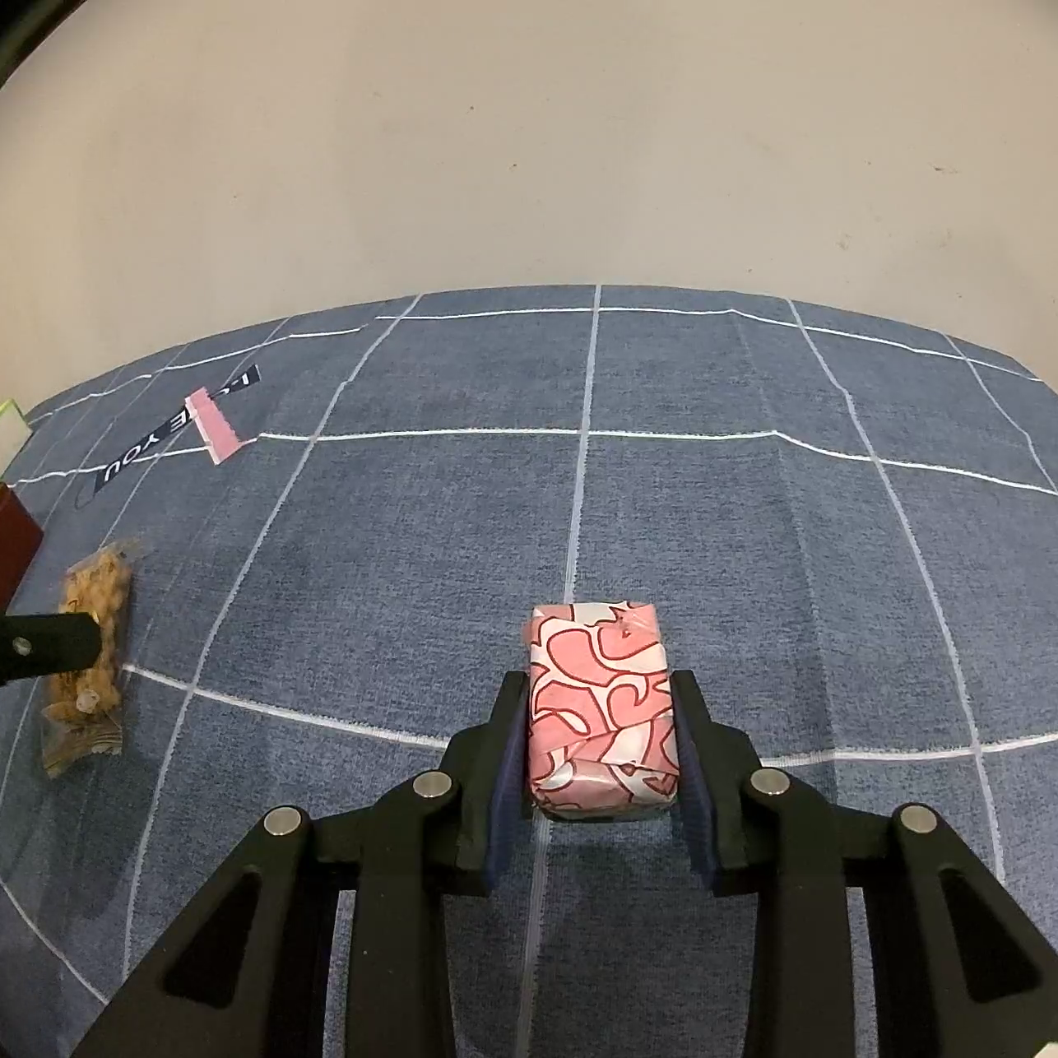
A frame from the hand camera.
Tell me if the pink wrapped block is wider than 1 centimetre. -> Yes
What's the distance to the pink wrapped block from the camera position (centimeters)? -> About 10.1 centimetres from the camera.
